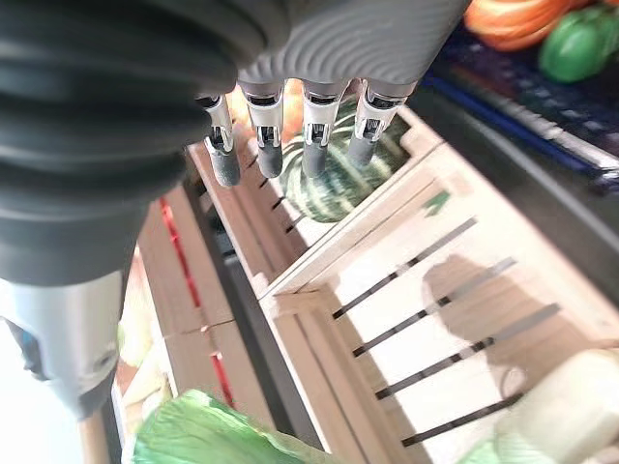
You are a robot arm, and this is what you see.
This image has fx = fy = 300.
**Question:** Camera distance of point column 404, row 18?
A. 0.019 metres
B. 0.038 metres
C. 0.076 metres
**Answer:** C.

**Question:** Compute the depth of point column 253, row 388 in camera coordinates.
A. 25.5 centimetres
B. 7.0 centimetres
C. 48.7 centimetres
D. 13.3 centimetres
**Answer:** C.

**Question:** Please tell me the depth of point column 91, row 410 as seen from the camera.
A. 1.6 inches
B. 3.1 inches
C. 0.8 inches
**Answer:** B.

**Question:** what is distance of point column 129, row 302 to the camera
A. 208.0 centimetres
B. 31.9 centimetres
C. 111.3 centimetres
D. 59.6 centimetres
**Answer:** D.

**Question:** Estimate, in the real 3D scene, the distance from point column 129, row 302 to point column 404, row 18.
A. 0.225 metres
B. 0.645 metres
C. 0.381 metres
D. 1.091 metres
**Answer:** B.

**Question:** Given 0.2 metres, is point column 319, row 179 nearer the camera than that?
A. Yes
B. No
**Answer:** B.

